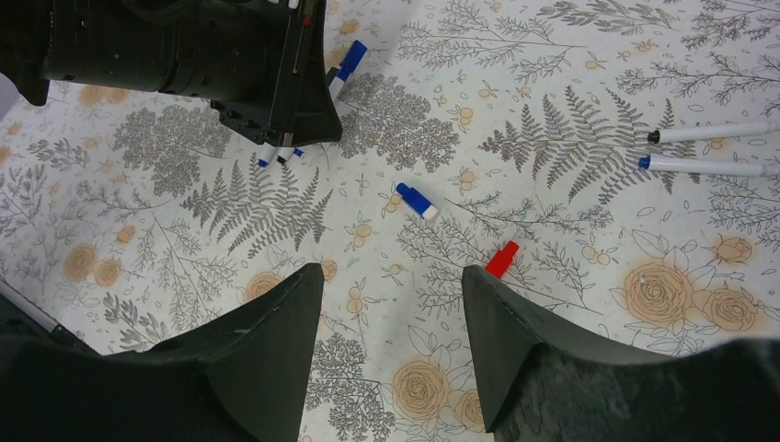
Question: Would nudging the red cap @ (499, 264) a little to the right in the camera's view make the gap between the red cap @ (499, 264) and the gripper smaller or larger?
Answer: larger

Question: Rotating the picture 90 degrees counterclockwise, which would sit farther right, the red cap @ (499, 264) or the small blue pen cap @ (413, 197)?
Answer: the red cap

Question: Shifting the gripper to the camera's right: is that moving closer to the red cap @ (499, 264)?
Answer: yes

